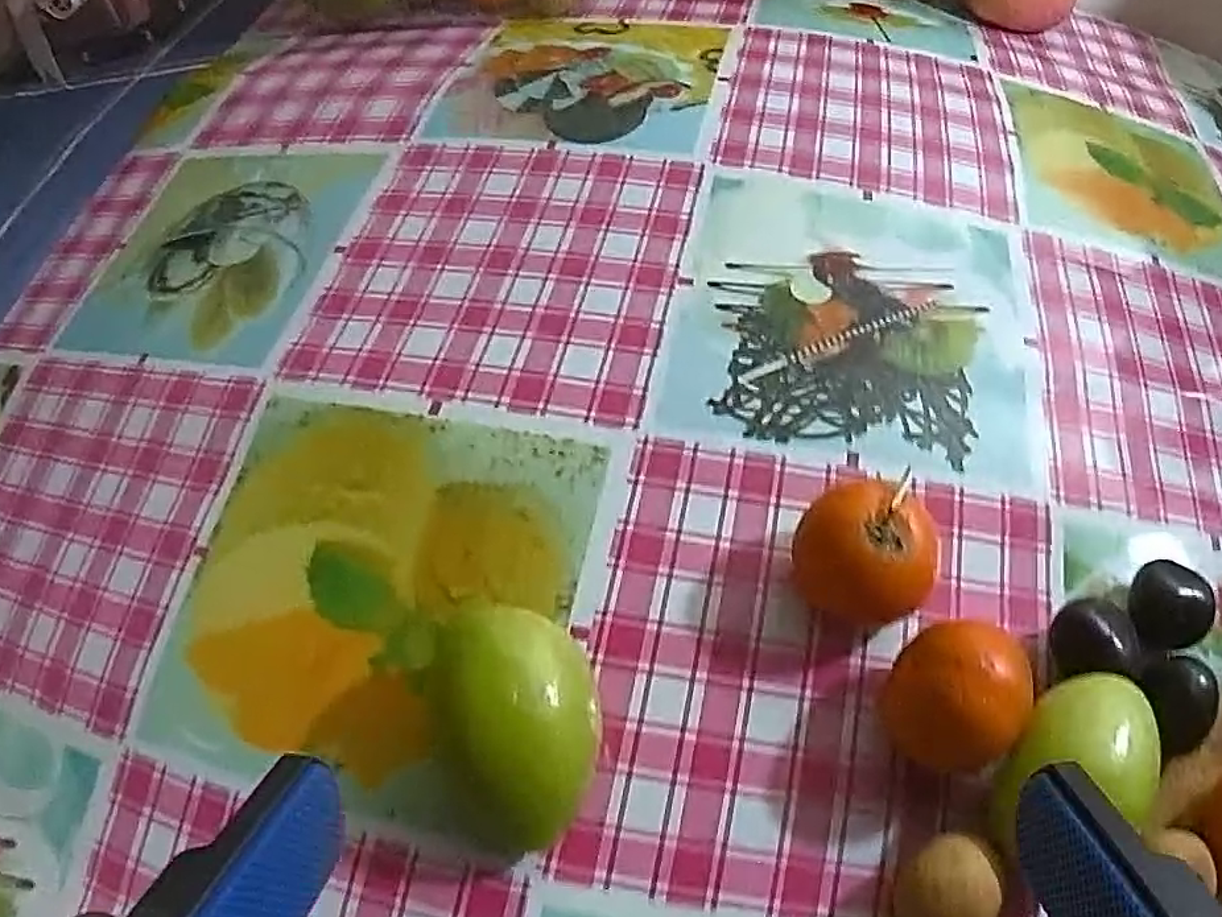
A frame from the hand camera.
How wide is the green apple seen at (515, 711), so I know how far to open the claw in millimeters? 34
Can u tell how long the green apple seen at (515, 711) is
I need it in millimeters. 52
